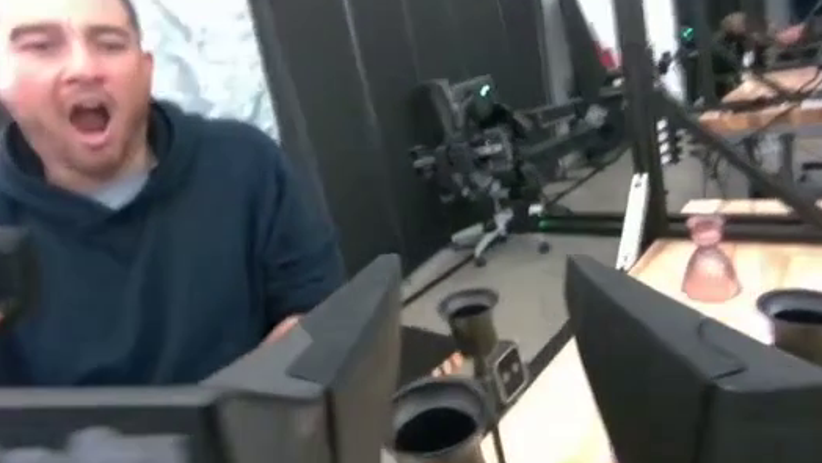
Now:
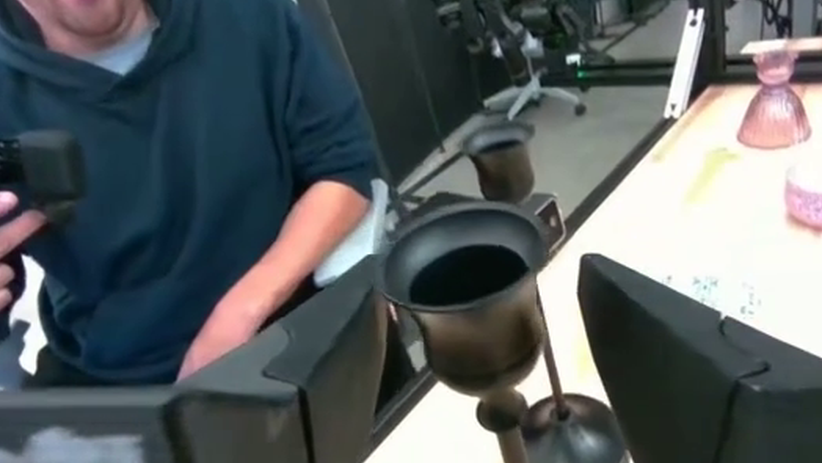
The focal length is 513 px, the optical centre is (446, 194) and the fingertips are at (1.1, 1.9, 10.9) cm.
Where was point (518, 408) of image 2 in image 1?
out of view
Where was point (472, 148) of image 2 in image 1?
[447, 311]
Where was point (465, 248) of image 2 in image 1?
[433, 410]
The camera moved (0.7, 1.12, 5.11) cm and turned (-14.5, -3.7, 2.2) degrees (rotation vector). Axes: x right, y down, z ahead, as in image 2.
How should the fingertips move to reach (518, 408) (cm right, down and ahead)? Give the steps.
Same point in image 1: out of view, so can't triangulate
Depth by eye: about 12.3 cm
Right of the camera = (x - centre x) * depth / focal length = (518 - 446) * 12.3 / 513 = 1.7 cm
Down from the camera = (y - centre y) * depth / focal length = (408 - 194) * 12.3 / 513 = 5.1 cm
From the fingertips = (right, down, depth) - fingertips = (1.7, 5.1, 12.3) - (1.1, 1.9, 10.9) = (0.6, 3.2, 1.4) cm
Between the fingers? no
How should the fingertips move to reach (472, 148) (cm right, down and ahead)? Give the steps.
Same point in image 1: (447, 311)
Lens distortion: small
Without the rotation = (447, 311) rotated by (14.5, 3.7, -2.2) degrees = (482, 179)
Shift in y = 179 - 148 = 31 px
Pixels from centre = 179 - 194 = -15 px
Depth = (focal length * move down - pixels from centre * move ahead) / shift = (513 * 1.12 - (-15) * 5.11) / 31 = (574.56 - (-76.65)) / 31 = 651.21 / 31 = 21.0 cm
Right of the camera = (x - centre x) * depth / focal length = (472 - 446) * 21.0 / 513 = 1.1 cm
Down from the camera = (y - centre y) * depth / focal length = (148 - 194) * 21.0 / 513 = -1.9 cm
From the fingertips = (right, down, depth) - fingertips = (1.1, -1.9, 21.0) - (1.1, 1.9, 10.9) = (0.0, -3.8, 10.1) cm
Between the fingers? no
